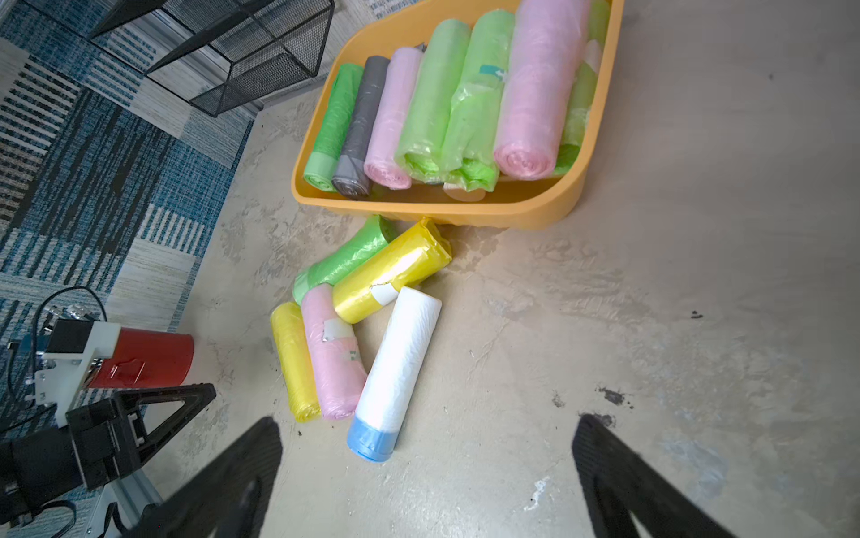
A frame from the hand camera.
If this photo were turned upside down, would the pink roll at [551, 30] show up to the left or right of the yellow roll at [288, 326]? Left
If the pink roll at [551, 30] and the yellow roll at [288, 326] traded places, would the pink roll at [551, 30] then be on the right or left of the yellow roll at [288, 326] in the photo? Left
